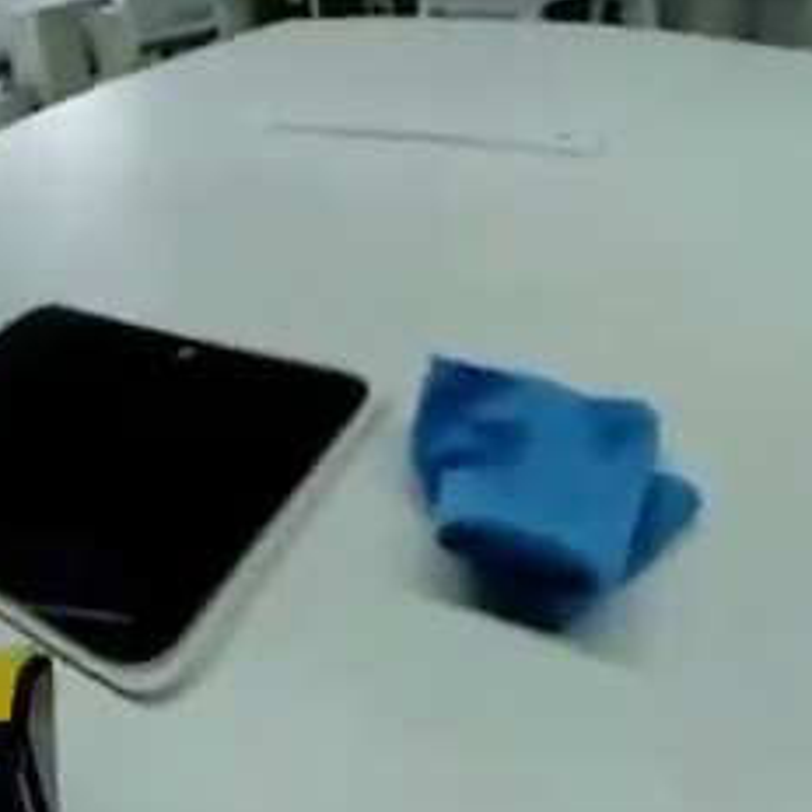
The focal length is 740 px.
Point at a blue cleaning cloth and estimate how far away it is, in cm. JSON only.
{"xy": [547, 484], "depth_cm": 23.5}
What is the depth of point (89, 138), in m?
0.718
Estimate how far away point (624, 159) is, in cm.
55.4
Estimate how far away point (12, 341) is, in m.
0.356
